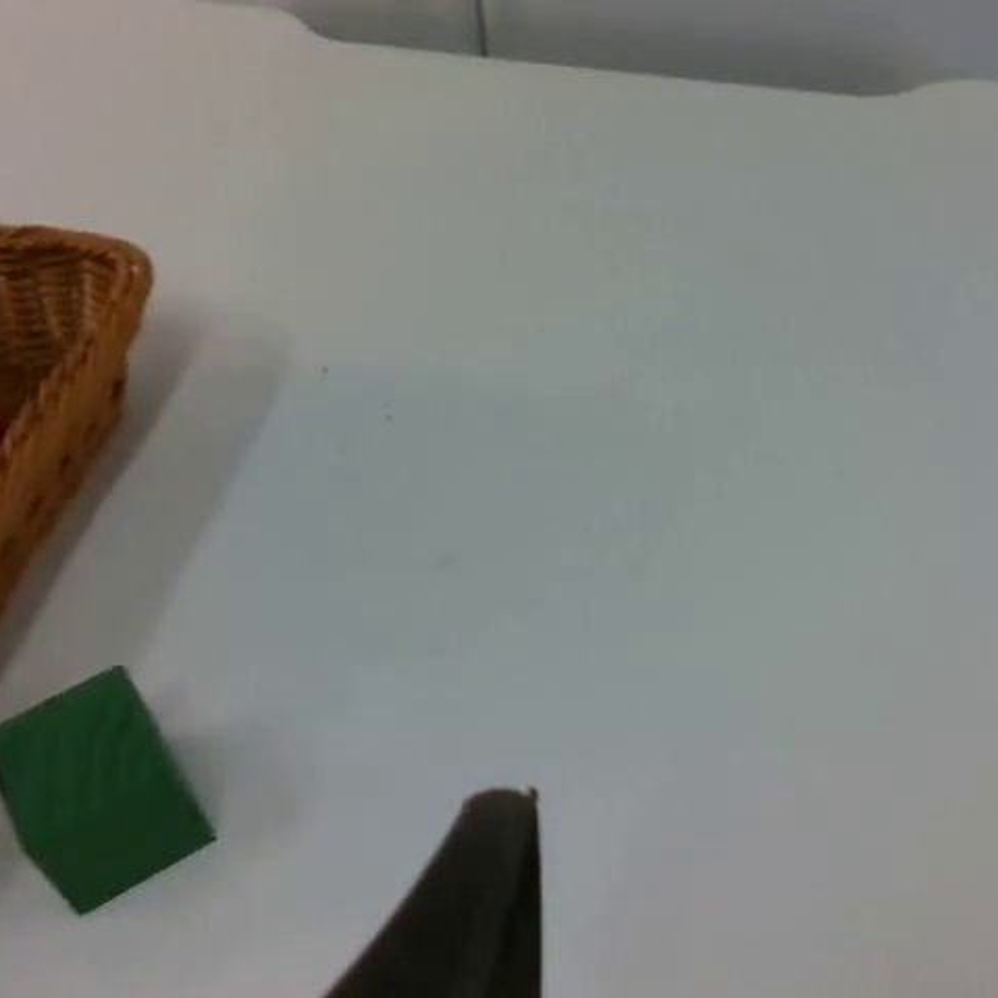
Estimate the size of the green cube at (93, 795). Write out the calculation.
Physical size ≈ 6.8 cm
Edges: (44, 701), (140, 883)
Apparent size = √((140 − 44)² + (883 − 701)²) = 206 px
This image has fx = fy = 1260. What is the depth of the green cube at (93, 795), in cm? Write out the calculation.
Distance from the camera = focal length × physical size / apparent size = 1260 × 6.8 / 206 = 41.6 cm
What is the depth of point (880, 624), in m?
0.478
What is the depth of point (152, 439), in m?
0.565
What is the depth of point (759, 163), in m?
0.681
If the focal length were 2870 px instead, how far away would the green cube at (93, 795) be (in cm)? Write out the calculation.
Distance from the camera = focal length × physical size / apparent size = 2870 × 6.8 / 206 = 94.7 cm
